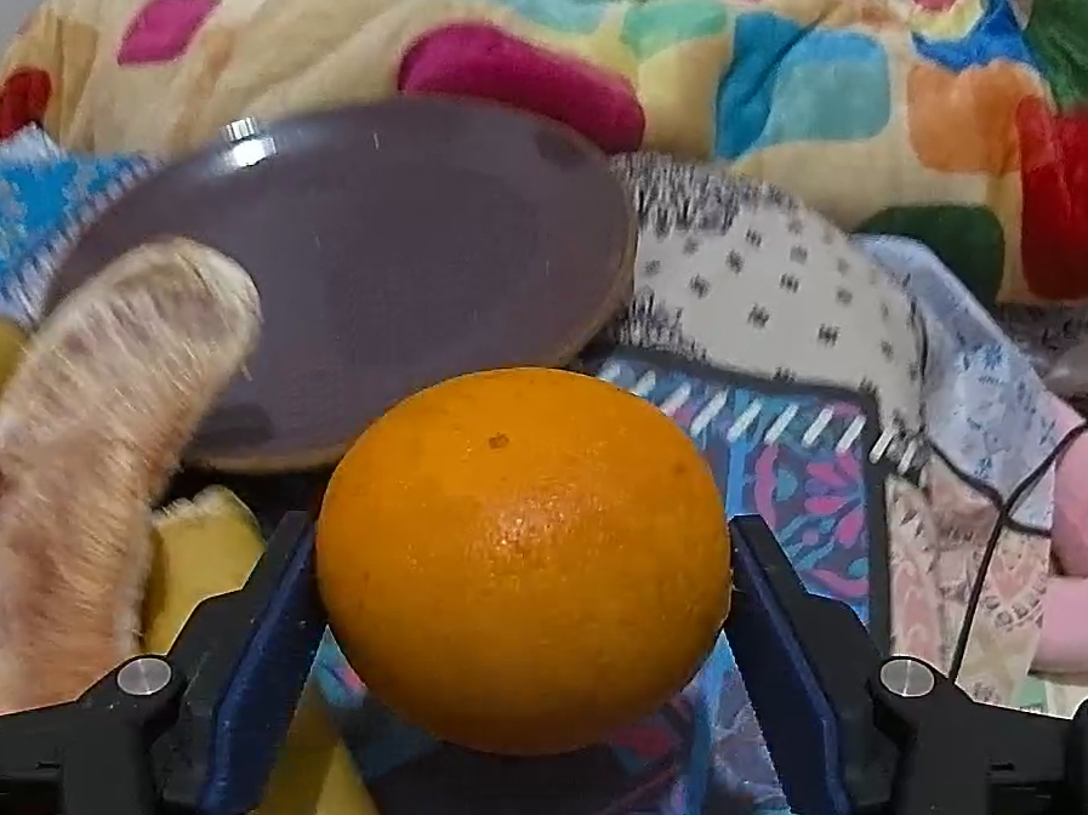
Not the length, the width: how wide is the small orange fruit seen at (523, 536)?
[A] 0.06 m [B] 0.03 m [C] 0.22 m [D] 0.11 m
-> [A] 0.06 m
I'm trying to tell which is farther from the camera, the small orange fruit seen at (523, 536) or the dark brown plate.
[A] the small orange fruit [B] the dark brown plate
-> [B] the dark brown plate
